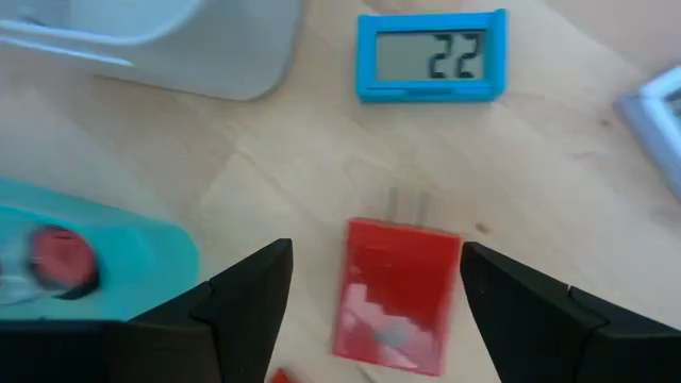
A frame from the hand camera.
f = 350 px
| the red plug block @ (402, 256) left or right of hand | Right |
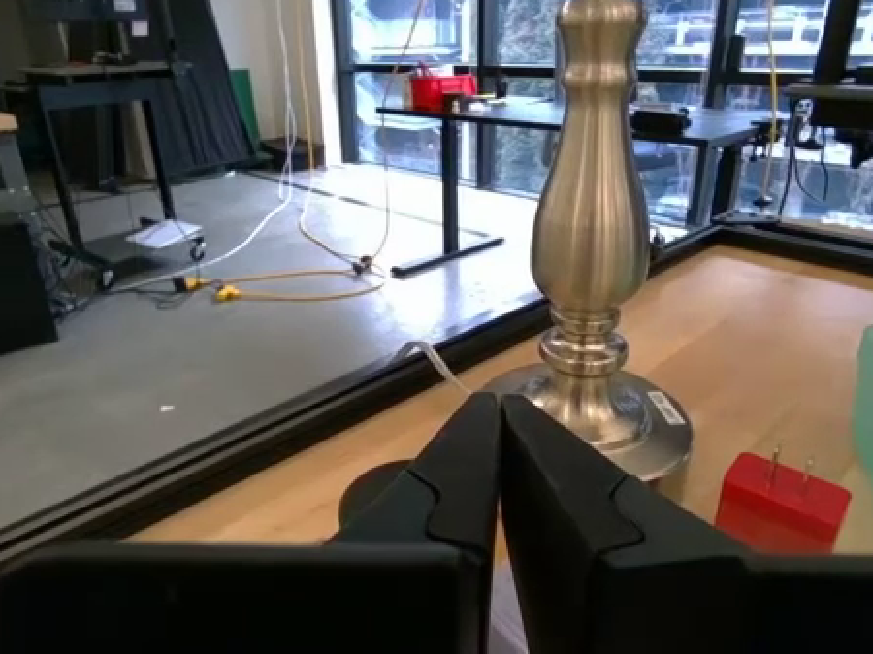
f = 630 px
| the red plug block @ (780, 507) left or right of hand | Right |
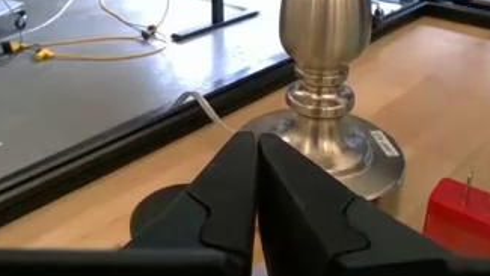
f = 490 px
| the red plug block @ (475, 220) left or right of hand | Right |
